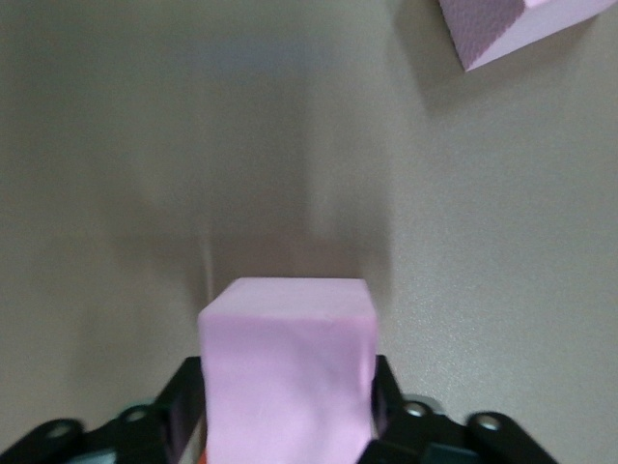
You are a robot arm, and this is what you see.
The spot at <298, 215> or the spot at <289, 399>: which one is farther away from the camera?
The spot at <298, 215>
The spot at <477, 126> or the spot at <49, 384>: which one is farther away from the camera?
The spot at <49, 384>
The spot at <107, 140> or the spot at <348, 332>: which one is farther away from the camera?
The spot at <107, 140>
distance from the spot at <310, 358> to the spot at <477, 126>? Measure in centimeters.
About 13.1 cm
What's the depth to the spot at <310, 358>? Measure in centimeters.
About 13.4 cm
Checking: how far is the spot at <107, 140> from the spot at <49, 384>? Measure in centimeters.
About 13.7 cm
